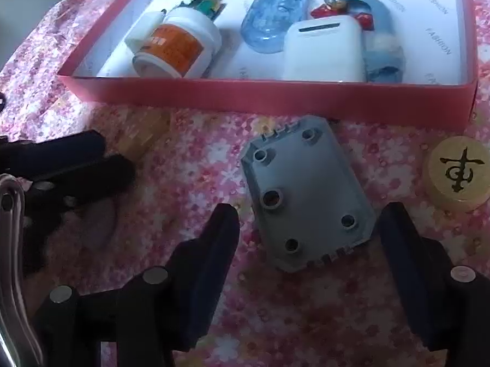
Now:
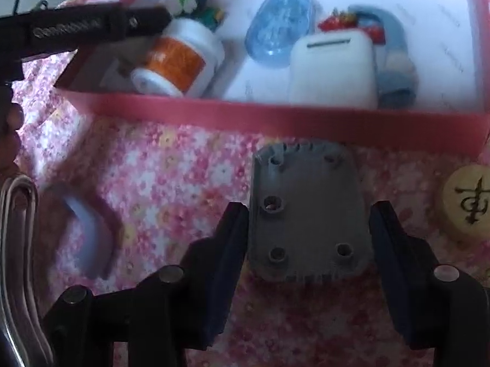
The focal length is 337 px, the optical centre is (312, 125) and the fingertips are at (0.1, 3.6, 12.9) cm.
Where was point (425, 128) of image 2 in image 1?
[411, 103]
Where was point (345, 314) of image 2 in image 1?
[337, 282]
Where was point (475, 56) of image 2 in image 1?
[460, 39]
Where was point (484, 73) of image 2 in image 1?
[467, 53]
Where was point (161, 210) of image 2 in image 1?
[159, 189]
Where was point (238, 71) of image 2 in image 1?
[234, 56]
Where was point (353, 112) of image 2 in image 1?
[341, 89]
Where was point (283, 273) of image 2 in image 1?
[276, 238]
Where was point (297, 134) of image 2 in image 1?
[289, 111]
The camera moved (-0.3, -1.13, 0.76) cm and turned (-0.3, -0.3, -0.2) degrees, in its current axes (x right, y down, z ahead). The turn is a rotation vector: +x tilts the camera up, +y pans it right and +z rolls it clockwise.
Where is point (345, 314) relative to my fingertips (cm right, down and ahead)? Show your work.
Same point in image 1: (337, 282)
Lens distortion: too large to triangulate
Depth by eye: about 11.2 cm
Right of the camera: about 1.3 cm
Down from the camera: about 7.2 cm
Offset = (right, down, depth) - fingertips = (1.3, 7.2, 11.2) - (0.1, 3.6, 12.9) = (1.2, 3.6, -1.7) cm
Is that point where the fingertips would close? no
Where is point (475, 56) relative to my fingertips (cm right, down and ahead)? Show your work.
Same point in image 1: (460, 39)
Lens distortion: too large to triangulate
Depth by eye: about 15.9 cm
Right of the camera: about 8.6 cm
Down from the camera: about -3.6 cm
Offset = (right, down, depth) - fingertips = (8.6, -3.6, 15.9) - (0.1, 3.6, 12.9) = (8.5, -7.2, 3.0) cm
Is that point where the fingertips would close? no
